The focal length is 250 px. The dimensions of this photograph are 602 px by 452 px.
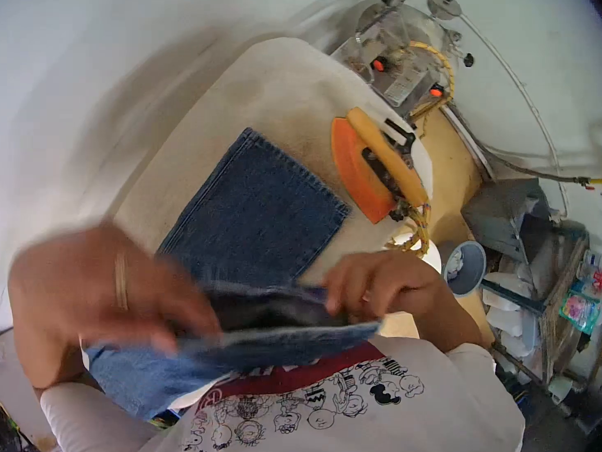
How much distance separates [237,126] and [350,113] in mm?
215

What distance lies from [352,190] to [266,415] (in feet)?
1.218

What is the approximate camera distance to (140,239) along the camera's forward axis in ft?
1.461

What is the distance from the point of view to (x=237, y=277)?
18.11 inches

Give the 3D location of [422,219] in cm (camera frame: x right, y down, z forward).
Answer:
(19.5, -0.9, 36.9)

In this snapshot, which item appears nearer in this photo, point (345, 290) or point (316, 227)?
point (345, 290)

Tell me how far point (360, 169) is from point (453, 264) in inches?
45.62

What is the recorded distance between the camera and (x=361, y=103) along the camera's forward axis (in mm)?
430

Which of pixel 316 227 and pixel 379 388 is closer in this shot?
pixel 379 388

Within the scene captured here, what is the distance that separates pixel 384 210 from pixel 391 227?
0.126 feet

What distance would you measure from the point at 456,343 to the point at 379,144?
11.66 inches

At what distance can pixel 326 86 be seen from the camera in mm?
428

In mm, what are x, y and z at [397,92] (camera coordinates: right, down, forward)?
(208, -272, 444)

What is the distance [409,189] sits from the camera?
0.339m

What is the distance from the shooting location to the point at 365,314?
186mm

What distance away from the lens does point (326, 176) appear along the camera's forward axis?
0.451 meters

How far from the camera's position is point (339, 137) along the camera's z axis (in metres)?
0.428

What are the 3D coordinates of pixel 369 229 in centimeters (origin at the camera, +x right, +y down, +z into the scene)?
(12.6, 0.6, 45.3)

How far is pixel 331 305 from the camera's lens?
19.8 cm

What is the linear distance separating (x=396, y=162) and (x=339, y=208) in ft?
0.429
